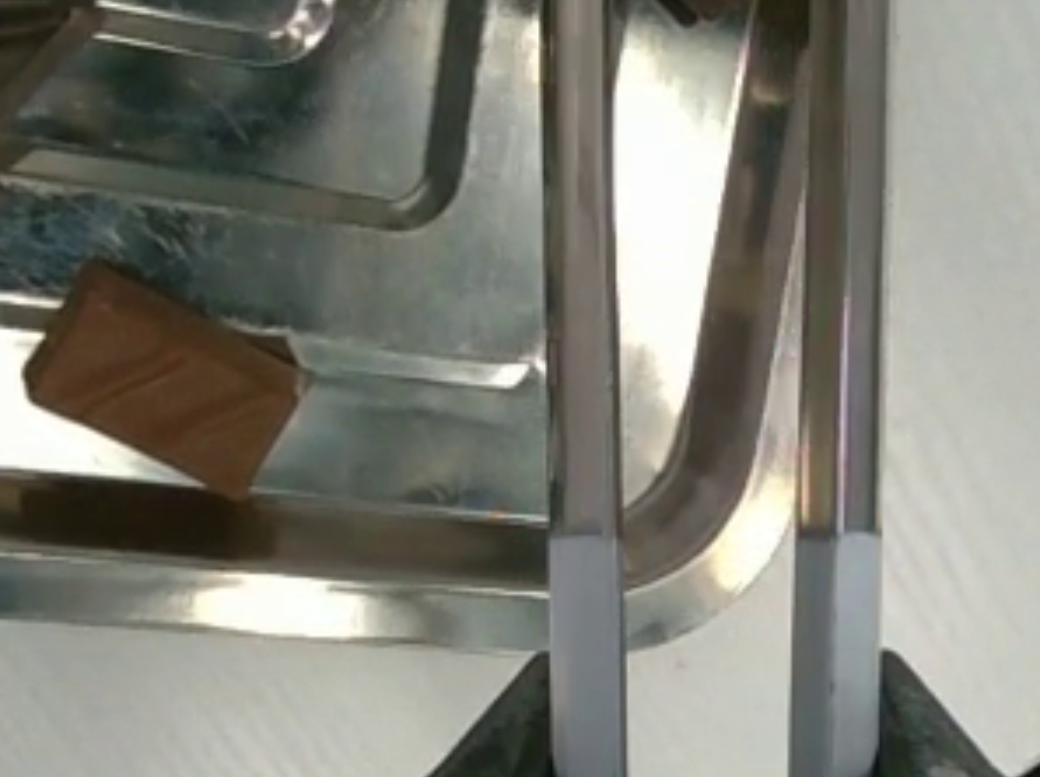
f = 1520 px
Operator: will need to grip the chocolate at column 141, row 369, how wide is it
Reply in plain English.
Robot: My estimate is 21 millimetres.
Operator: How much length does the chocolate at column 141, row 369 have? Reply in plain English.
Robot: 33 millimetres end to end.
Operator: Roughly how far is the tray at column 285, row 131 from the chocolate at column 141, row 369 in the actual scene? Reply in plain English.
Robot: Roughly 42 millimetres in a straight line.
